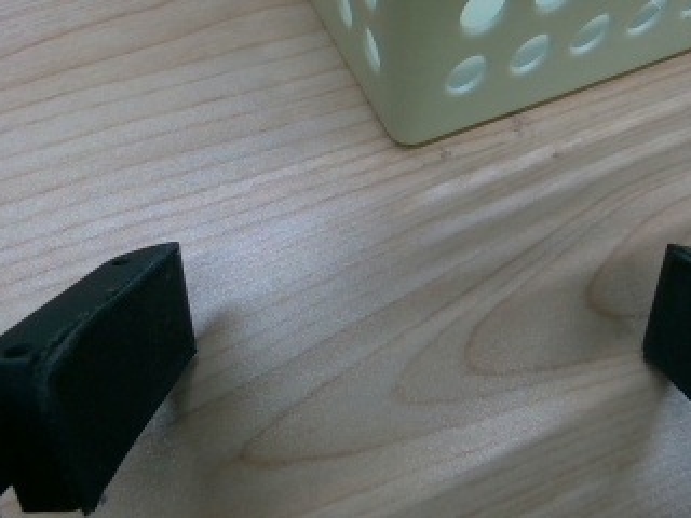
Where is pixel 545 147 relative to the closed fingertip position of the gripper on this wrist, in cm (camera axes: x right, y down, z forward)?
(3.1, -3.0, 0.2)

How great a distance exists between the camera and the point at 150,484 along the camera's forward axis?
90 mm

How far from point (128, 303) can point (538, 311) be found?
7.8 centimetres

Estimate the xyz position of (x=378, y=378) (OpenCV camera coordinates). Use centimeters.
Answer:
(0.7, 2.4, 9.5)

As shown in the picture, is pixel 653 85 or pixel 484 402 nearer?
pixel 484 402

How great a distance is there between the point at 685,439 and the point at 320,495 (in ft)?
0.236

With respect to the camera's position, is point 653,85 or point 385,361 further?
point 653,85

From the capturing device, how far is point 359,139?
0.117m

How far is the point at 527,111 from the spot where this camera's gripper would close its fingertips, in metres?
0.050

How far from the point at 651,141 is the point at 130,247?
12.8cm

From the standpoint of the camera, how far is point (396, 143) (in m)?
0.115

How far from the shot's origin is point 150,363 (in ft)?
0.240

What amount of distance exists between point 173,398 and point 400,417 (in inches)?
1.79

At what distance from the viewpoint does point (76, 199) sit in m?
0.115

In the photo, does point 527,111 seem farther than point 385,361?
Yes

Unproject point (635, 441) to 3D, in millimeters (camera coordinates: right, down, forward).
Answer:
(57, 36, 87)

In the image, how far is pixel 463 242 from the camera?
0.344 ft

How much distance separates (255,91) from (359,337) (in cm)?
7.0

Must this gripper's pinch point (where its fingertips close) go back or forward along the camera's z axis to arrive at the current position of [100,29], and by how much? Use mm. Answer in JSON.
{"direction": "forward", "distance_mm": 25}

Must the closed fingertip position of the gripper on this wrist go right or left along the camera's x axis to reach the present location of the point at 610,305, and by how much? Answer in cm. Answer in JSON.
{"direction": "right", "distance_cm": 3.9}

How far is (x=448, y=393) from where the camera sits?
93 millimetres

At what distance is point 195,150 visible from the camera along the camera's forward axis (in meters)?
0.118

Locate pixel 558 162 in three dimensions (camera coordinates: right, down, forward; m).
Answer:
(0.052, -0.024, 0.111)

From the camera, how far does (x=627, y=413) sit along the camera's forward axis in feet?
0.293

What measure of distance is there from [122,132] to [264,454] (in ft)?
0.281
